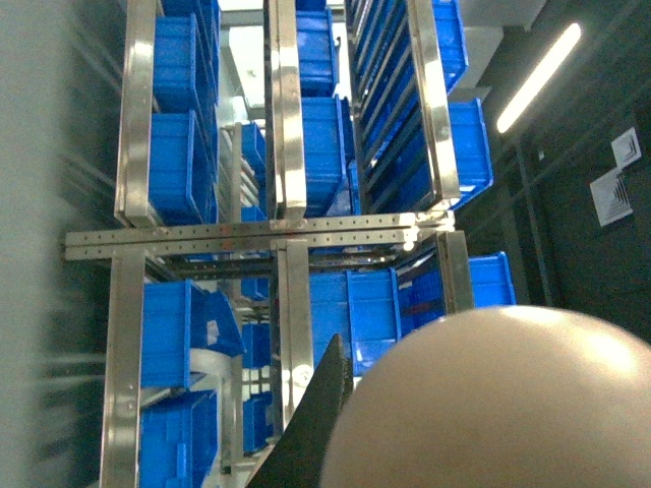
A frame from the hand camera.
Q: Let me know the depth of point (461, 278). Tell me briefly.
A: Around 1.41 m.
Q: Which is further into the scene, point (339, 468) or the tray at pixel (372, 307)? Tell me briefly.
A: That would be the tray at pixel (372, 307).
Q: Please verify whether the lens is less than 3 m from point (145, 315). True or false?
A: True.
